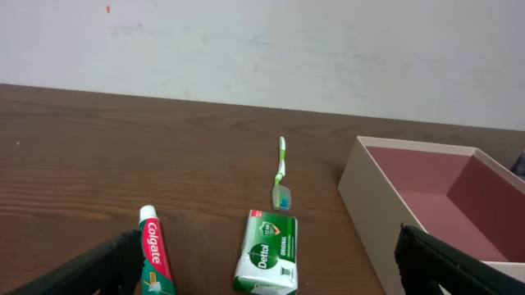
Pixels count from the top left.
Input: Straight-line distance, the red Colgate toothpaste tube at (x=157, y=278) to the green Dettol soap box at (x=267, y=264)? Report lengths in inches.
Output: About 3.8 in.
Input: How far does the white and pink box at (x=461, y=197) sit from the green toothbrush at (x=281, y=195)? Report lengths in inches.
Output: About 10.8 in.
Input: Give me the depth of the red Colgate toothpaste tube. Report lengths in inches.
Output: About 9.1 in.
